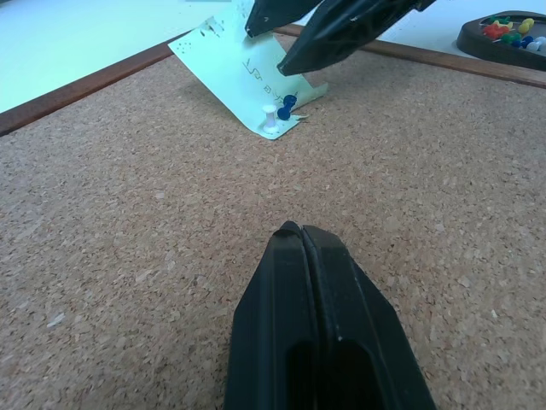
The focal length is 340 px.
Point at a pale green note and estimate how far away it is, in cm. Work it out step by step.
Location: (235, 64)
Edge pixels: (207, 20), (298, 121)
Size in pixels = √((298 − 207)² + (121 − 20)²) = 136 px
Actual size ≈ 7.1 cm
Depth = focal length × actual size / size in pixels = 340 × 7.1 / 136 = 17.8 cm
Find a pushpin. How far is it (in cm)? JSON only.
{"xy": [288, 102], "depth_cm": 16.8}
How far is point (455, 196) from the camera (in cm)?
12.7
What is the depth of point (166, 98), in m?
0.183
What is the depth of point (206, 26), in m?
0.170
